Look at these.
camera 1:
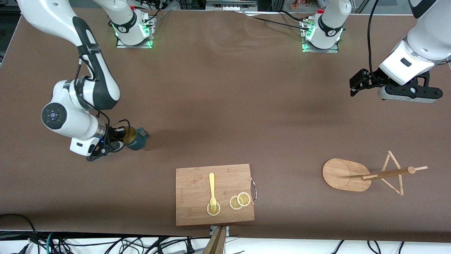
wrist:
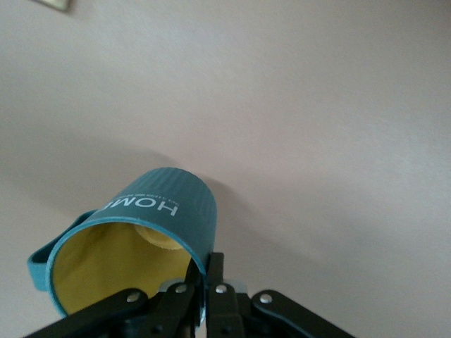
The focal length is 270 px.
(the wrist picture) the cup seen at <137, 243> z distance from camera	21.9 cm
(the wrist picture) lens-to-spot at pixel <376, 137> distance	25.1 cm
